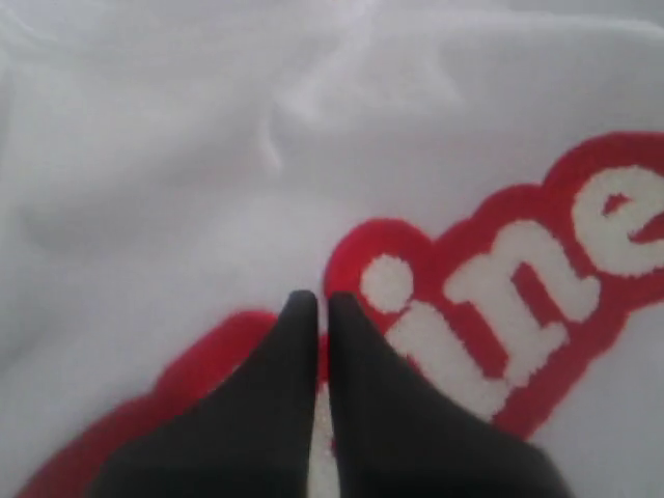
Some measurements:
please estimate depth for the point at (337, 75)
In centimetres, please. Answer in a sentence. From the lens, the point at (337, 75) is about 18 centimetres away.
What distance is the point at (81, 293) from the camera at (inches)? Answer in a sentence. The camera is separated from the point at (81, 293) by 6 inches.
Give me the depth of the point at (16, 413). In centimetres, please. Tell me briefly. The point at (16, 413) sits 14 centimetres from the camera.
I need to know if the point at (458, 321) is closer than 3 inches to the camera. No
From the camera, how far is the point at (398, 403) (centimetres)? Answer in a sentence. In this image, the depth of the point at (398, 403) is roughly 7 centimetres.
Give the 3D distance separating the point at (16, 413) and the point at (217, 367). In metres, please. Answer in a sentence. The actual distance between the point at (16, 413) and the point at (217, 367) is close to 0.05 metres.
